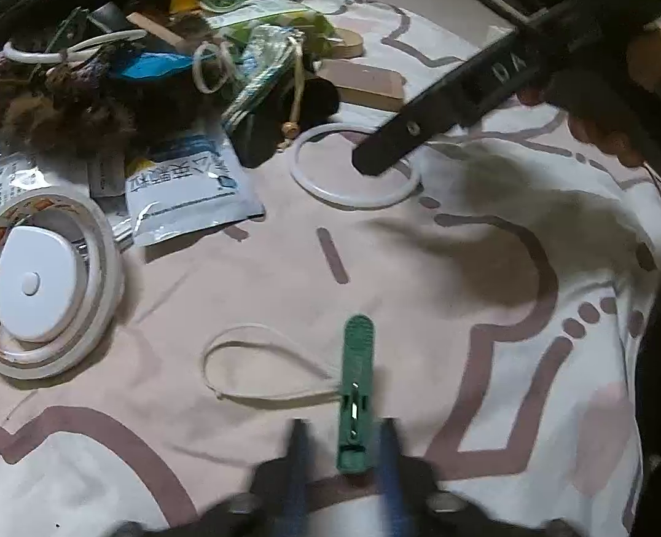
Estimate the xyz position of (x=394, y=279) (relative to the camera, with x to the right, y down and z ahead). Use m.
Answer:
(0.031, 0.005, 0.181)

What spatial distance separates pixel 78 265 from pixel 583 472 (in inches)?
9.60

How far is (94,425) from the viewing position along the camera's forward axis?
4.68 inches

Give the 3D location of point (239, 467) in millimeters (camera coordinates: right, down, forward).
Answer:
(-34, 70, 120)

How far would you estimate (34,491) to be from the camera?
0.10m

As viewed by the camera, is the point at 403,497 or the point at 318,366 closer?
the point at 403,497

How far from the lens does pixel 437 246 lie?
198 mm

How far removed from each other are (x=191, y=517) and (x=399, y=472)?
0.08 m

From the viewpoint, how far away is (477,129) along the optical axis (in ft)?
0.96

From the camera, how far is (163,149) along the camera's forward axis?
0.18 metres

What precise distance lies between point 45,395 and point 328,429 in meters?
0.12

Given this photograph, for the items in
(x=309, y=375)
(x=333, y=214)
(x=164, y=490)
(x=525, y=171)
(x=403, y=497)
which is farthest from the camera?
(x=525, y=171)

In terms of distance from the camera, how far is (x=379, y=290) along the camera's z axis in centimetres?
17.5

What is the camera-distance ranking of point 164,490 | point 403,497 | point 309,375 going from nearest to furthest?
point 403,497 → point 164,490 → point 309,375

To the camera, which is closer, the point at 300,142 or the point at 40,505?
the point at 40,505

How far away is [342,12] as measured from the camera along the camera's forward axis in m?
0.42

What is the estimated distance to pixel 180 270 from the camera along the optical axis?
0.544ft

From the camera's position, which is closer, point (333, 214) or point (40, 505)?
point (40, 505)

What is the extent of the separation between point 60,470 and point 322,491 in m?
0.11

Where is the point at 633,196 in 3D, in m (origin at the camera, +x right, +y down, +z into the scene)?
(0.288, -0.085, 0.276)

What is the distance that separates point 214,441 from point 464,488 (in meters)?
0.10

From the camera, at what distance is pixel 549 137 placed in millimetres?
314

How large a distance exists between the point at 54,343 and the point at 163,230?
73mm
